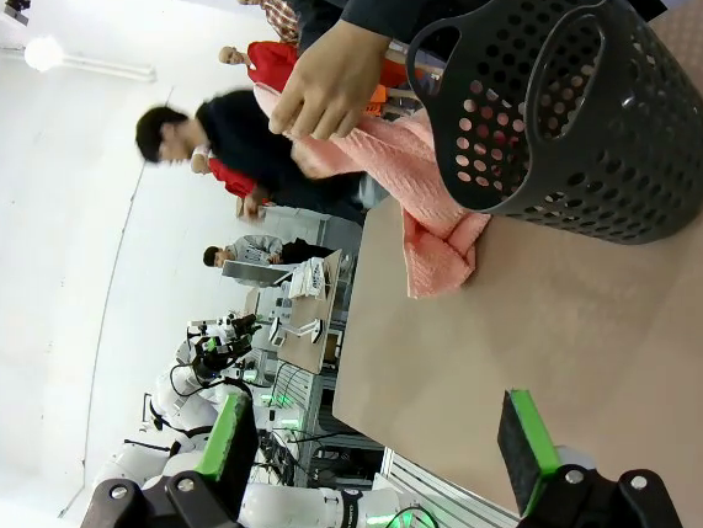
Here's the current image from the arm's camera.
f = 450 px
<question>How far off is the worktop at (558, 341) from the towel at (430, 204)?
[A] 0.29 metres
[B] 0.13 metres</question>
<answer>A</answer>
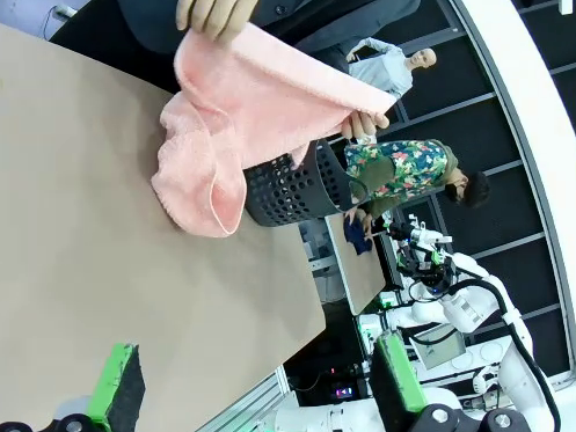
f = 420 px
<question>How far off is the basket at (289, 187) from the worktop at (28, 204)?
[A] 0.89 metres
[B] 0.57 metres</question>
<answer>B</answer>
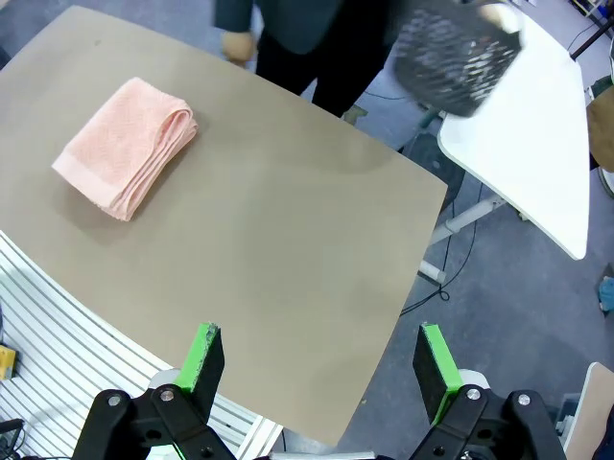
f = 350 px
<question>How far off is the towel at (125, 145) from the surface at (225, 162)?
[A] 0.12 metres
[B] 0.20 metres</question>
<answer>B</answer>
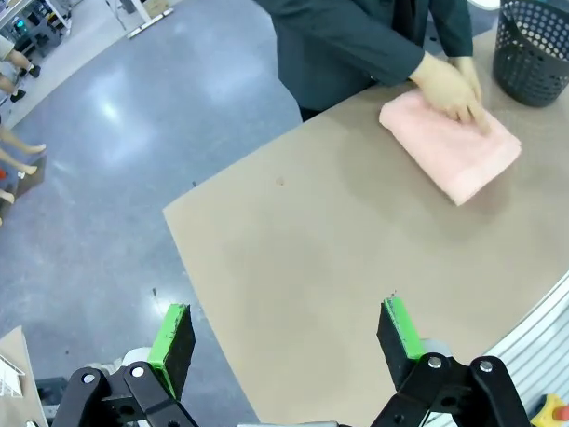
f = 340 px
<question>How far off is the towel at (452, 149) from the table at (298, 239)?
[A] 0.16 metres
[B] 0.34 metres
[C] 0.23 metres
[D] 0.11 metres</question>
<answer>B</answer>
